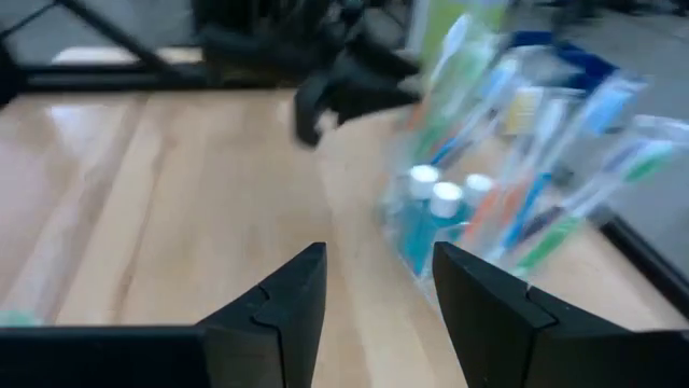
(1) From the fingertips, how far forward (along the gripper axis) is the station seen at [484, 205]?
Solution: Roughly 16.5 cm
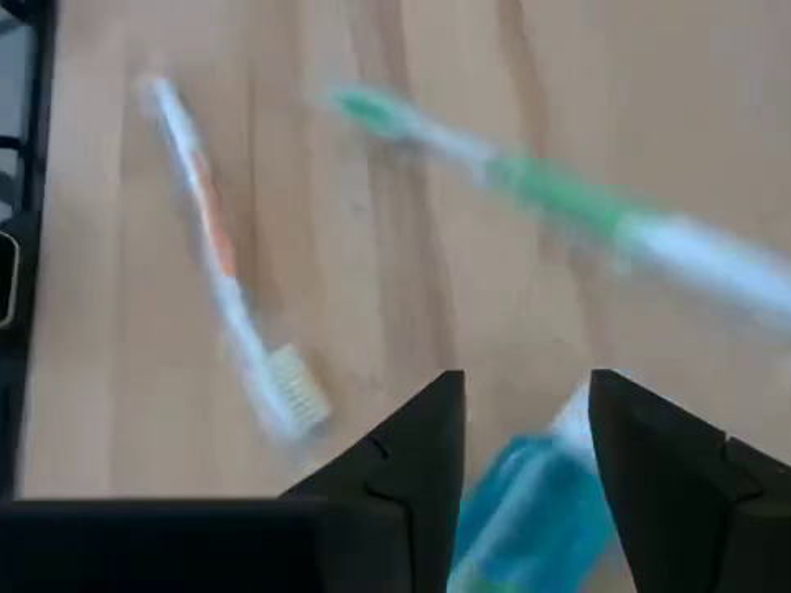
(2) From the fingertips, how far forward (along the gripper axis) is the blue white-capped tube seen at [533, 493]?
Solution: Roughly 2.2 cm
